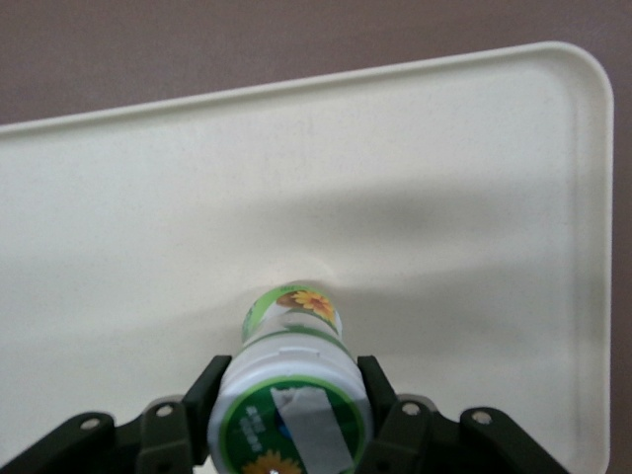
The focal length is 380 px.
Query: What distance is there between the tray at (474,197) and the green gum at (292,396)? Spell it out.
Result: Fifteen centimetres
Query: Estimate the camera's range to pixel (176,122). Spell it out.
Result: Nineteen centimetres
Query: how far away is pixel (176,122) from pixel (592,457)
Spell it out.
Result: Thirty-two centimetres
